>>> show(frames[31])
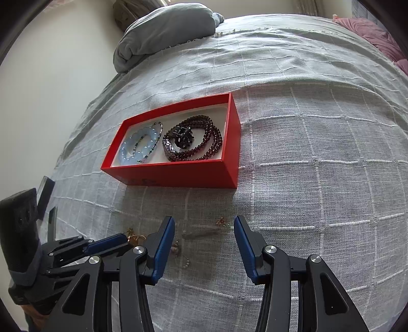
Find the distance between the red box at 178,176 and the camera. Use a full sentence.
Relative to the camera, the red box at 178,176 sits at a depth of 16.1 cm.
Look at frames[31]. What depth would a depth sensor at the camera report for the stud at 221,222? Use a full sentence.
The distance from the camera to the stud at 221,222 is 15.5 cm.
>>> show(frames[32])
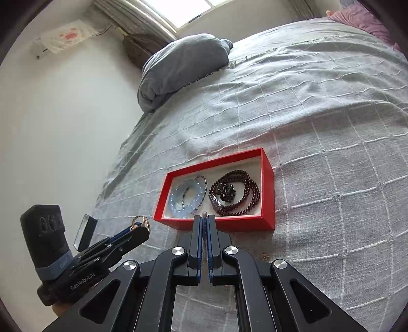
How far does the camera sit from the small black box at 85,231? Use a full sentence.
From the viewpoint of this photo, the small black box at 85,231 is 52.2 cm away.
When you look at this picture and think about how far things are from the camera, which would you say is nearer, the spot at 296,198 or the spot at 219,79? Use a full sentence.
Measured from the camera, the closer of the spot at 296,198 and the spot at 219,79 is the spot at 296,198.
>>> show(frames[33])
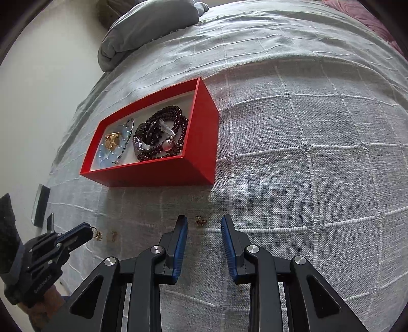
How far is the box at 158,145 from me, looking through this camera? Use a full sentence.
Along the camera's viewing axis, the box at 158,145 is 13.8 cm out.
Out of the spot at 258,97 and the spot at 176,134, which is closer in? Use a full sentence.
Out of the spot at 258,97 and the spot at 176,134, closest to the camera is the spot at 176,134.
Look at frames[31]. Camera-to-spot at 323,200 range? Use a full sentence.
Looking through the camera, the spot at 323,200 is about 12.3 cm away.
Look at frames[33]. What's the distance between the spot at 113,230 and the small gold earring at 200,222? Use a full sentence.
A straight line from the spot at 113,230 to the small gold earring at 200,222 would be 13.6 cm long.
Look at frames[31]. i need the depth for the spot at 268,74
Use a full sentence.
Relative to the camera, the spot at 268,74 sits at a depth of 22.8 cm.
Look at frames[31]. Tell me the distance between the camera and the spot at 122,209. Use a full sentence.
In camera coordinates, the spot at 122,209 has a depth of 21.6 cm.
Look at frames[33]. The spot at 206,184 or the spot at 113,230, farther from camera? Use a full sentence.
Depth comparison of the spot at 206,184 and the spot at 113,230: the farther is the spot at 113,230.
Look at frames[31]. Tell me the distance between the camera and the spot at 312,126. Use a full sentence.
The depth of the spot at 312,126 is 15.6 cm.
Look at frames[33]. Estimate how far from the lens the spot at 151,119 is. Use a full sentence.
The spot at 151,119 sits 15.8 cm from the camera.
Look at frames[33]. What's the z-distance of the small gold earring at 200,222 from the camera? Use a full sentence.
The distance between the lens and the small gold earring at 200,222 is 13.9 cm.
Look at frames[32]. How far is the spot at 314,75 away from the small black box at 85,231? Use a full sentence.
The straight-line distance between the spot at 314,75 and the small black box at 85,231 is 96.7 cm.
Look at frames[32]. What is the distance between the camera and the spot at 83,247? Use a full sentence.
The depth at the spot at 83,247 is 49.5 cm.
